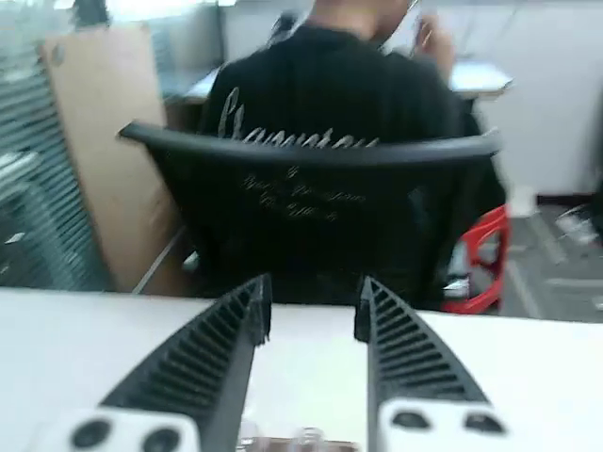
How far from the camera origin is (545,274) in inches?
69.60

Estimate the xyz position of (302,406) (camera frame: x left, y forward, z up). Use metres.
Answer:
(0.009, 0.422, -0.178)

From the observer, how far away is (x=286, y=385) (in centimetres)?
44.5

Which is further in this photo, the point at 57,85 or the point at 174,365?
the point at 57,85

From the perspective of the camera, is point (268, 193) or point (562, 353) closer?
point (562, 353)

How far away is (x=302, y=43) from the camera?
0.638 m

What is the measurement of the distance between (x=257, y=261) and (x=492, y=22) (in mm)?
1609

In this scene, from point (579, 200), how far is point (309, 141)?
1.942 meters

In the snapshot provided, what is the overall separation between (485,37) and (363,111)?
1477mm

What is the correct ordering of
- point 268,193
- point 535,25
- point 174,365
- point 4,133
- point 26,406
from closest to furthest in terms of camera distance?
1. point 174,365
2. point 26,406
3. point 268,193
4. point 4,133
5. point 535,25

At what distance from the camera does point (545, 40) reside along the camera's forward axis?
5.782 ft

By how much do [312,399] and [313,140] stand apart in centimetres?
36.3

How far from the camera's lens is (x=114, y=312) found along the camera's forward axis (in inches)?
22.24

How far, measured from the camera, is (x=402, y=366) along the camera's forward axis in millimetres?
91

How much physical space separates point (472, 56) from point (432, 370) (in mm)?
2010

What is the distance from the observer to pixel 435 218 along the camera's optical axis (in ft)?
2.020

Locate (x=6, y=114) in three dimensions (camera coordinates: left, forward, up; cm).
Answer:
(63.1, 87.5, 23.2)

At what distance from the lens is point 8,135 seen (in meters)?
0.884

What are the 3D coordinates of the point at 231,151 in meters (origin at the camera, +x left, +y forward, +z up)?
(0.099, 0.523, 0.093)

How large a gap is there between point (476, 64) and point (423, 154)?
158.2 centimetres

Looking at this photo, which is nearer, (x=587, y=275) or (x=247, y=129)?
(x=247, y=129)

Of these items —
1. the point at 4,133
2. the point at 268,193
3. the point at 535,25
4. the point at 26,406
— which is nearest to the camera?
the point at 26,406

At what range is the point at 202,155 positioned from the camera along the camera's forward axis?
0.541 m
